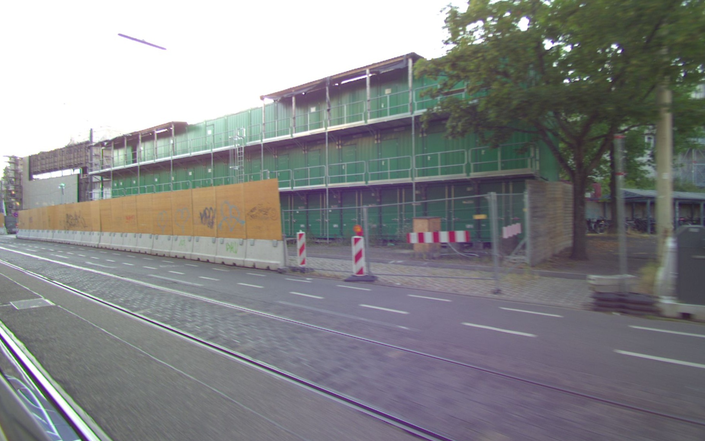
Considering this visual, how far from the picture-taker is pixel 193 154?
28.5 meters

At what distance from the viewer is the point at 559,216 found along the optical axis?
13443mm

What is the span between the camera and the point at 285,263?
498 inches

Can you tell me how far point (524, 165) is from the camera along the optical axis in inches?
606

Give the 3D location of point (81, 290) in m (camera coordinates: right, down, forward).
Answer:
(-5.86, 1.48, 8.23)

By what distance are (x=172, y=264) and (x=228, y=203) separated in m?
3.48

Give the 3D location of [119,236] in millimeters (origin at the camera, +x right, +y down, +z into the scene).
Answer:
(-13636, 911, 22205)

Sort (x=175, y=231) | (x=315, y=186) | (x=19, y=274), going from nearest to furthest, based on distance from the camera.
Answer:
(x=19, y=274)
(x=175, y=231)
(x=315, y=186)

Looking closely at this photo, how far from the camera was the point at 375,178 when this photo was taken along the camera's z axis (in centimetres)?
1929

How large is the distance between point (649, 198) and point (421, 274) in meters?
26.4

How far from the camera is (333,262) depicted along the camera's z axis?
13821 millimetres

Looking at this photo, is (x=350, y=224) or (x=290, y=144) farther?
(x=290, y=144)

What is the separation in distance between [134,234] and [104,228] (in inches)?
196

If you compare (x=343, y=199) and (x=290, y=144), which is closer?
(x=343, y=199)

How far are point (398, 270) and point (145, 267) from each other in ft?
29.5

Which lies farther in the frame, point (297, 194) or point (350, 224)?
point (297, 194)

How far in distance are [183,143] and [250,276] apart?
22.2 metres

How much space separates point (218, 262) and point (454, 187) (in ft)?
34.2

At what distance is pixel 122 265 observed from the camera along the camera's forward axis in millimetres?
14550

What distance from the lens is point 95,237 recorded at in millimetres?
25126

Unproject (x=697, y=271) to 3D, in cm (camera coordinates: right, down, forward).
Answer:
(618, 88, 697)

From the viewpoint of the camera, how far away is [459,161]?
55.4 ft

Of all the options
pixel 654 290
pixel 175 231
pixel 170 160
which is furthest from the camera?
pixel 170 160
